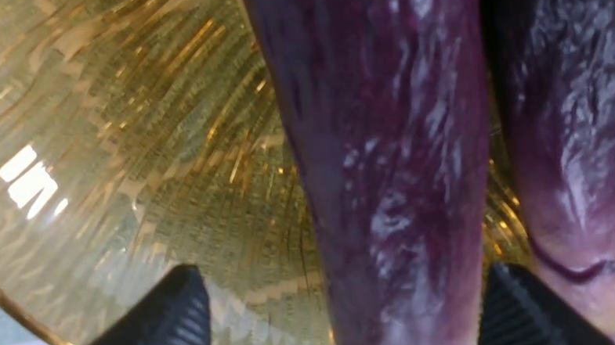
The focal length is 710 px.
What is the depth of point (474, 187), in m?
0.126
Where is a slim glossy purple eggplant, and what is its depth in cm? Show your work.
Location: (366, 123)
Opposite edges: (290, 142), (487, 88)
Size in pixels = √((487 - 290)² + (142 - 88)²) = 204 px
Actual size ≈ 3.6 cm
Distance from the camera = focal length · actual size / size in pixels = 710 · 3.6 / 204 = 12.5 cm
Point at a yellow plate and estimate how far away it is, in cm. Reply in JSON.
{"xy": [34, 14], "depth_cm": 15.9}
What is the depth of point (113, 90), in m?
0.171
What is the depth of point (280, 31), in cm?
11.7
